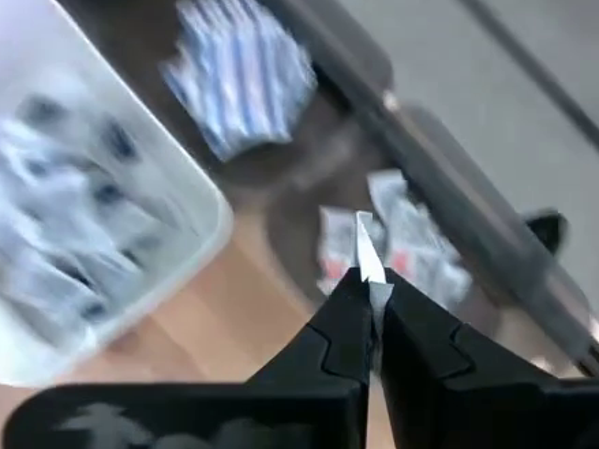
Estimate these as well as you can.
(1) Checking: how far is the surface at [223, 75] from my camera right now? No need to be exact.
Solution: around 0.32 m
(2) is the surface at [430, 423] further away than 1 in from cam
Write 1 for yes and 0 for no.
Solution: 1
